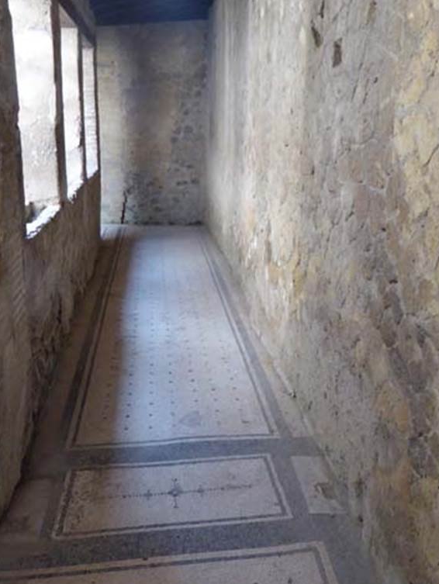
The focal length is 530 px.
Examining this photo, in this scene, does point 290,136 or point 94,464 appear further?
point 290,136

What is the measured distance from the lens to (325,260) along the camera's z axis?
2.36 metres

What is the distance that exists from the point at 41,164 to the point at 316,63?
1.93m

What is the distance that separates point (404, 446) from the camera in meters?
1.66

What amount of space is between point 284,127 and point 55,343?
1.90m

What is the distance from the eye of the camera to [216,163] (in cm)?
641

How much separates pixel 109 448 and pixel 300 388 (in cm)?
101

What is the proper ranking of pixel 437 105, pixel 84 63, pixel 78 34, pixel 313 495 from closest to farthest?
pixel 437 105 → pixel 313 495 → pixel 78 34 → pixel 84 63

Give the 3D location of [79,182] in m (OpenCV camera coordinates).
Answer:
(-1.29, -1.01, 4.81)

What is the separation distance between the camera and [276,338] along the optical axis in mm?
3330

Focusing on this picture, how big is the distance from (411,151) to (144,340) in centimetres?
253

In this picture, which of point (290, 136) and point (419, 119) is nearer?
point (419, 119)

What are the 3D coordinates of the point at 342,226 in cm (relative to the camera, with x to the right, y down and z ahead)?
(49, -26, 212)

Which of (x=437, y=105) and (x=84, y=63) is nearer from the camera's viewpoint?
(x=437, y=105)

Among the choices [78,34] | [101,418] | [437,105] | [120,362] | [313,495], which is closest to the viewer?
[437,105]

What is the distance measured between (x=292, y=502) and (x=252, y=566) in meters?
0.36

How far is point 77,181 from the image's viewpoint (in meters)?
4.82

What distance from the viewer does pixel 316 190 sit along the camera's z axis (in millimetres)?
2462

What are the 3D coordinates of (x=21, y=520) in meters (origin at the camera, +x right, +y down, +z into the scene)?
(-0.76, 0.87, 2.07)

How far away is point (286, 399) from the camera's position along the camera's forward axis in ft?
9.68

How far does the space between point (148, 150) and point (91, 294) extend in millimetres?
3696

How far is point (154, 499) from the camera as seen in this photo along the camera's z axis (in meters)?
2.20

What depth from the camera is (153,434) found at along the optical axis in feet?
8.63
